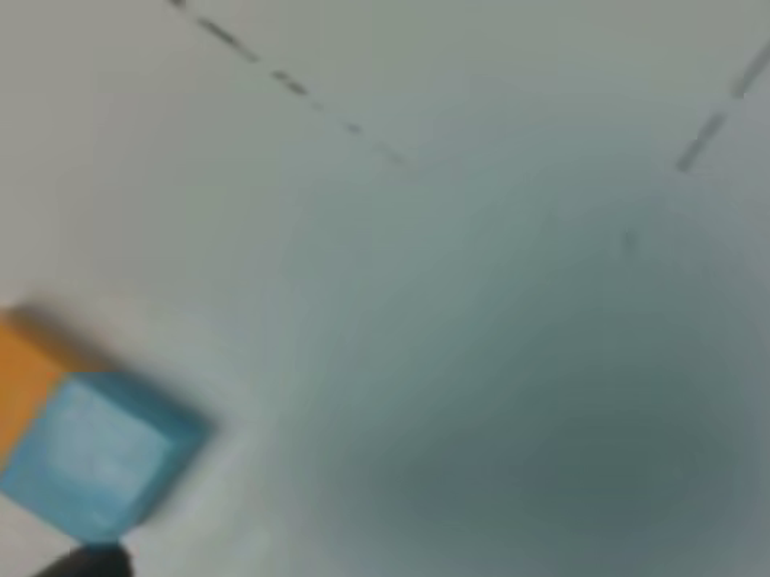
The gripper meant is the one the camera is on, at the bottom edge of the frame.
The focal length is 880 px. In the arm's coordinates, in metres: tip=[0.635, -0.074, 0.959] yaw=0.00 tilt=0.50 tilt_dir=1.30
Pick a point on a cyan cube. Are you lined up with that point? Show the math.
Cyan cube: pixel (96, 460)
Going straight down, the gripper lands at: (373, 478)
Gap right in the image ≈ -0.088 m
Gap up in the image ≈ 0.009 m
Image right, in the arm's axes = (cos(yaw), sin(yaw)) = (cos(0.00), sin(0.00)) = (1.000, 0.000)
Image up, in the arm's axes = (-sin(yaw), cos(yaw)) = (0.000, 1.000)
Move = gap right × image right + gap up × image up = -0.088 × (1.000, 0.000) + 0.009 × (0.000, 1.000) = (-0.088, 0.009) m
New position = tip + move = (0.635, -0.074) + (-0.088, 0.009) = (0.547, -0.065) m
Distance to move = √((-0.088)² + 0.009²) = 0.088 m
Lined up (within 0.02 m)? 0.088 ≥ 0.02, so no
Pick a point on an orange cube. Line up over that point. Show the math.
Orange cube: pixel (25, 385)
Going straight down, the gripper lands at: (373, 478)
Gap right in the image ≈ -0.110 m
Gap up in the image ≈ 0.031 m
Image right, in the arm's axes = (cos(yaw), sin(yaw)) = (cos(0.00), sin(0.00)) = (1.000, 0.000)
Image up, in the arm's axes = (-sin(yaw), cos(yaw)) = (0.000, 1.000)
Move = gap right × image right + gap up × image up = -0.110 × (1.000, 0.000) + 0.031 × (0.000, 1.000) = (-0.110, 0.031) m
New position = tip + move = (0.635, -0.074) + (-0.110, 0.031) = (0.525, -0.043) m
Distance to move = √((-0.110)² + 0.031²) = 0.114 m
Already lined up (within 0.02 m)? 0.114 ≥ 0.02, so no
